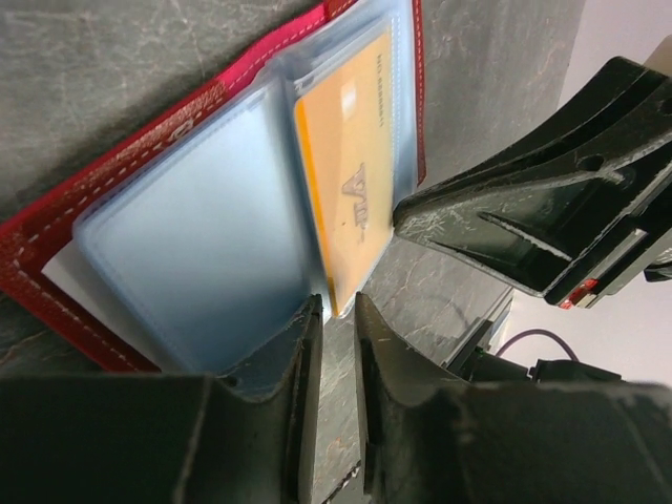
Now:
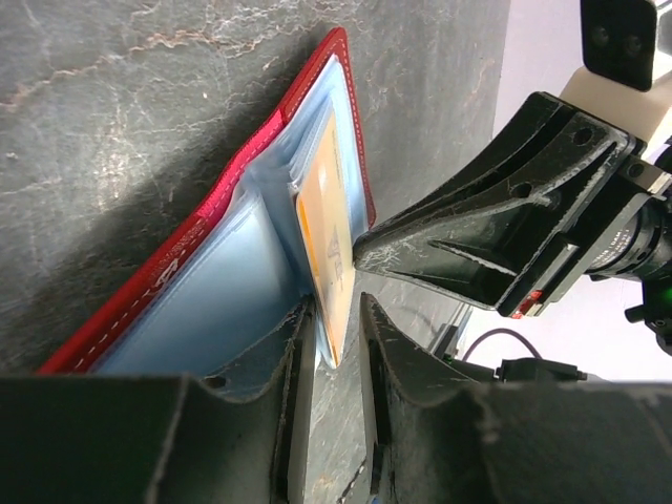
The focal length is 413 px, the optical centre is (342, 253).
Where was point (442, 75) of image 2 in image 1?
[509, 42]
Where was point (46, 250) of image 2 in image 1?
[78, 92]
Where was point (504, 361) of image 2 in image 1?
[539, 361]
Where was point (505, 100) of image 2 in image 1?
[570, 91]
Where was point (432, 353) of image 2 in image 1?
[463, 343]
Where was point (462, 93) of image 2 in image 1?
[527, 70]
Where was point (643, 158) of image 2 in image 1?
out of view
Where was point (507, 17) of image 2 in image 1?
[584, 0]
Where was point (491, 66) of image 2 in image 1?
[561, 51]
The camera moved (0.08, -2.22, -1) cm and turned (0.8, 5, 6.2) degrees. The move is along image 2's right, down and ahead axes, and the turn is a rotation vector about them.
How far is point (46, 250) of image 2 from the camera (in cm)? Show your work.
Same point in image 1: (78, 92)
Lens distortion: small
Without the rotation = (78, 92) rotated by (-0.8, -5, -6.2) degrees = (9, 122)
Parallax in y = 122 - 250 = -128 px
Pixels from centre = 122 - 253 = -131 px
Depth = (focal length × move down - pixels from centre × move ahead) / parallax = (413 × (-2.22) - (-131) × (-1)) / (-128) = (-916.86 - 131) / (-128) = -1047.86 / (-128) = 8.2 cm
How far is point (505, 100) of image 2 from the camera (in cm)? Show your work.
Same point in image 1: (570, 91)
Lens distortion: small
Without the rotation = (570, 91) rotated by (-0.8, -5, -6.2) degrees = (507, 83)
Parallax in y = 83 - 100 = -17 px
Pixels from centre = 83 - 253 = -170 px
Depth = (focal length × move down - pixels from centre × move ahead) / parallax = (413 × (-2.22) - (-170) × (-1)) / (-17) = (-916.86 - 170) / (-17) = -1086.86 / (-17) = 63.9 cm
